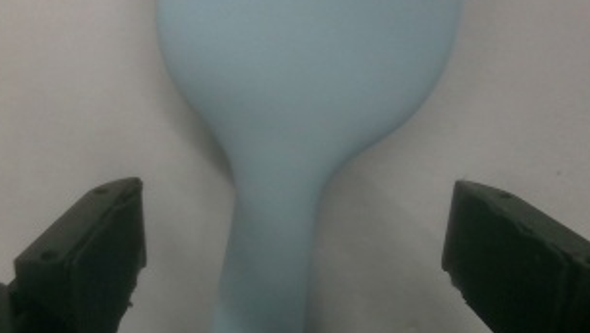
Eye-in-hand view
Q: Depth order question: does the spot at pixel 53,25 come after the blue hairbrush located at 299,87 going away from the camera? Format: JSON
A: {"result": true}
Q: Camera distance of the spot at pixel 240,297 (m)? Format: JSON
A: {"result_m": 0.105}
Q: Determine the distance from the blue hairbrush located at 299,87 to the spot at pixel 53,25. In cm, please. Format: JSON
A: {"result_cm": 9.1}
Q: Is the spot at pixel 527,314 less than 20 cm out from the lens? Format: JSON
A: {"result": true}
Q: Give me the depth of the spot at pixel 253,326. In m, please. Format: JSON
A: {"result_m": 0.105}
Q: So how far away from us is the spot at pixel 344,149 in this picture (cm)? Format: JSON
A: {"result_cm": 10.2}
